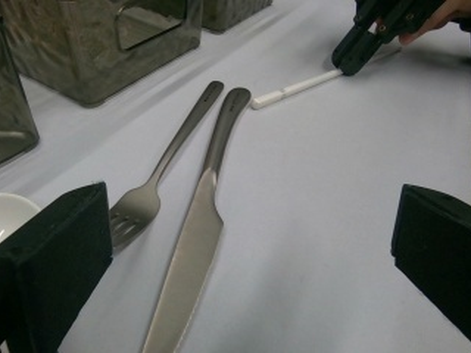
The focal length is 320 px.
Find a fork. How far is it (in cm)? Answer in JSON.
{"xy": [133, 211], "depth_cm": 17.7}
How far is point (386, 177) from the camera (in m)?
0.22
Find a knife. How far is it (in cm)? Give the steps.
Position in the image: (199, 239)
Opposite edges: (186, 218), (221, 229)
Size in pixels = sqrt((221 - 186)^2 + (229 - 218)^2) = 37 px
Actual size ≈ 2.0 cm
Depth = focal length * actual size / size in pixels = 320 * 2.0 / 37 = 17.3 cm
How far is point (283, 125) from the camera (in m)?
0.25
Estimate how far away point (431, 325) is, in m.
0.15
